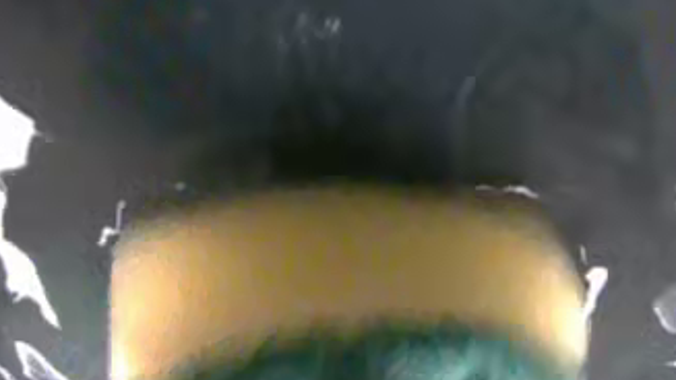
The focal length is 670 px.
measured depth of the spot at (397, 44): 2.8 in
camera-to-spot at (575, 83) distance: 3.0 in
range to the spot at (360, 261): 3.0 in
distance camera to the spot at (151, 203): 3.3 in
estimated depth of the spot at (178, 267): 3.2 in
the spot at (335, 226) camera distance: 3.1 in
the spot at (418, 62) distance to camera: 2.8 in
